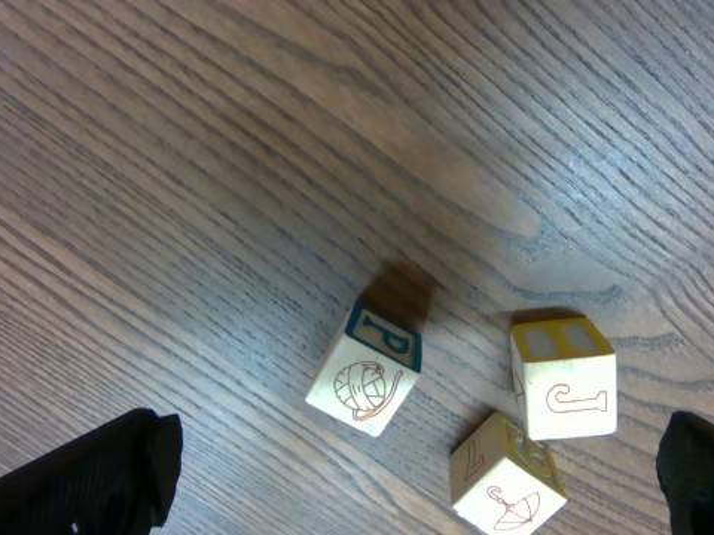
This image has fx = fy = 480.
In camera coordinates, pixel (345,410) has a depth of 16.7 centimeters.
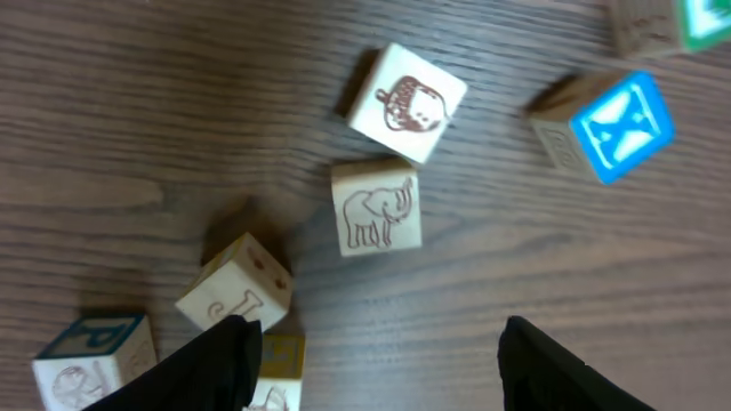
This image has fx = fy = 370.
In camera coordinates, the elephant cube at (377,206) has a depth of 13.4 centimeters.
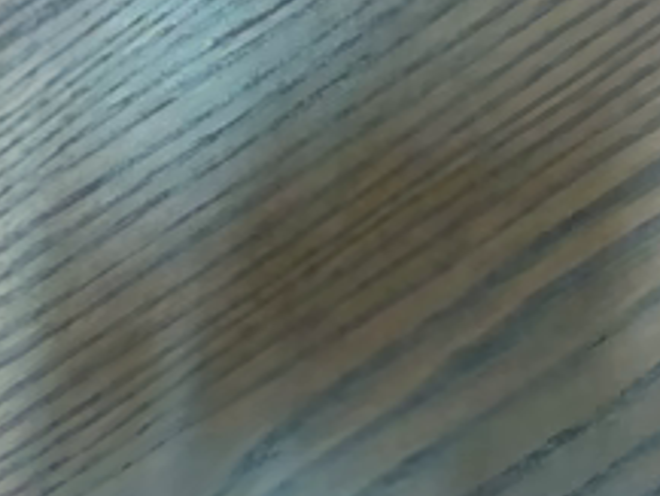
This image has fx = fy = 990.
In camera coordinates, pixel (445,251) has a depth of 18.1 centimeters.
